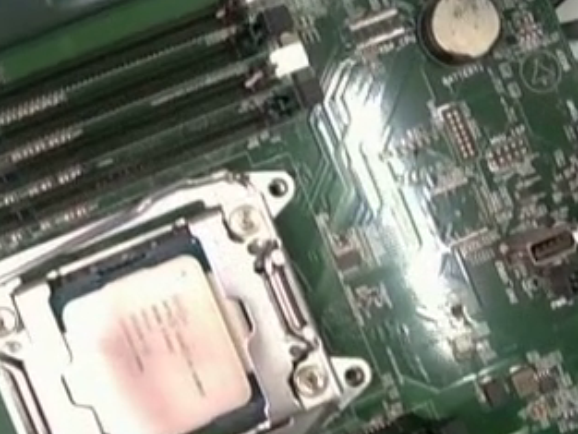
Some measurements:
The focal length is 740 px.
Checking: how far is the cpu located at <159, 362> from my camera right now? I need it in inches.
7

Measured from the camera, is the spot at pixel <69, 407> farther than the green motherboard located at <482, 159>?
No.

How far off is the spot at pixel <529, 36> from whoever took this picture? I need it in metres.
0.22

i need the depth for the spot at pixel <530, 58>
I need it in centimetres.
22

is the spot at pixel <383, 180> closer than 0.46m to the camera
Yes.

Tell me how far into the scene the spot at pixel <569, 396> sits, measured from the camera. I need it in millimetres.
218

